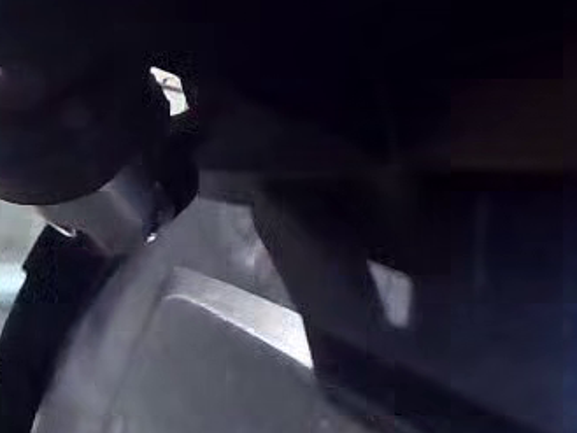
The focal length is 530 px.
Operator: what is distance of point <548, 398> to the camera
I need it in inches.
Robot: The depth is 2.9 in.
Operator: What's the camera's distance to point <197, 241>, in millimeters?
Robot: It's roughly 124 mm from the lens.
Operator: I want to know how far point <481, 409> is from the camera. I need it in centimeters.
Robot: Looks like 7.7 cm.
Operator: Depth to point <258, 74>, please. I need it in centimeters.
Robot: Looks like 9.1 cm.
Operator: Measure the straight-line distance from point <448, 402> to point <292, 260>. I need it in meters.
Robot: Around 0.037 m.
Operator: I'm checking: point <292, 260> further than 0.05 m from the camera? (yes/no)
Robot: Yes.
